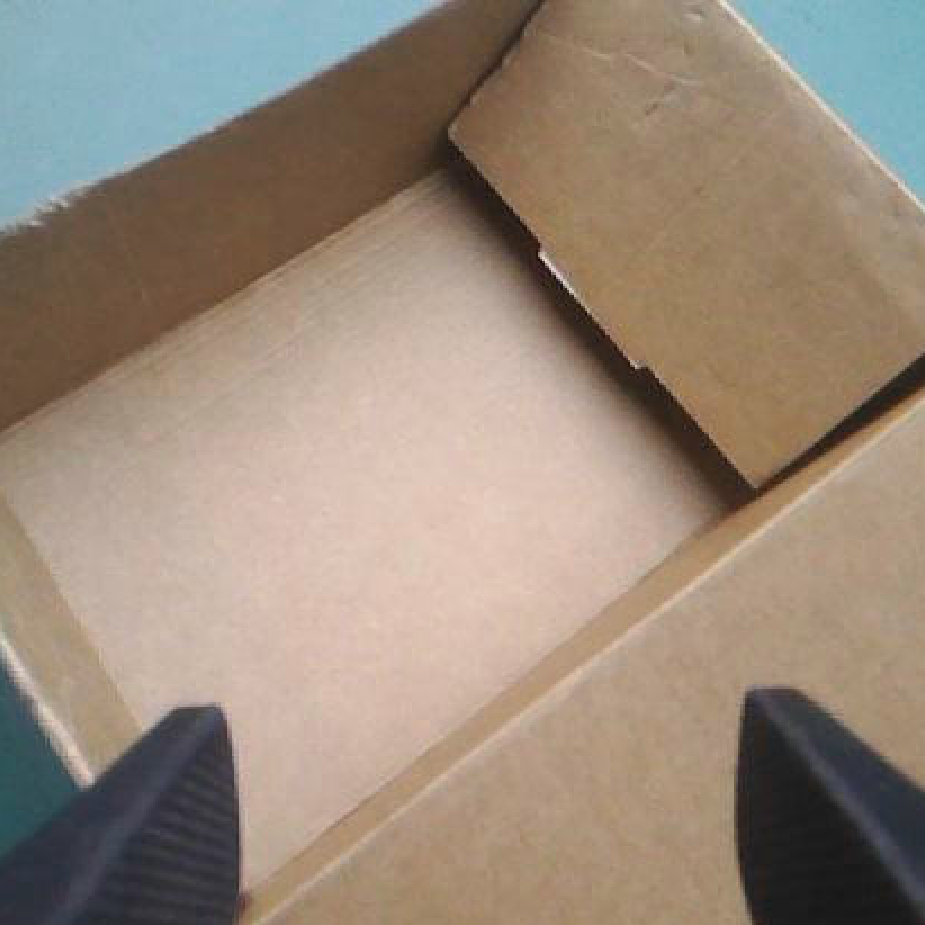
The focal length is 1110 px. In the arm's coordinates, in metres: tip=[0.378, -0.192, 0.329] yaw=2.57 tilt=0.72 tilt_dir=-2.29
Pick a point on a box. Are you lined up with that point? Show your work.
Box: at (345, 451)
Going straight down, the gripper lands at: (386, 850)
Error right in the image ≈ -0.016 m
Error up in the image ≈ 0.137 m
Image right, in the arm's axes = (cos(yaw), sin(yaw)) = (cos(2.57), sin(2.57)) = (-0.841, 0.541)
Image up, in the arm's axes = (-sin(yaw), cos(yaw)) = (-0.541, -0.841)
Move = error right × image right + error up × image up = -0.016 × (-0.841, 0.541) + 0.137 × (-0.541, -0.841) = (-0.061, -0.124) m
Goal = tip + move = (0.378, -0.192) + (-0.061, -0.124) = (0.317, -0.316) m
Distance to move = √((-0.061)² + (-0.124)²) = 0.138 m
Lined up (within 0.02 m)? 0.138 ≥ 0.02, so no
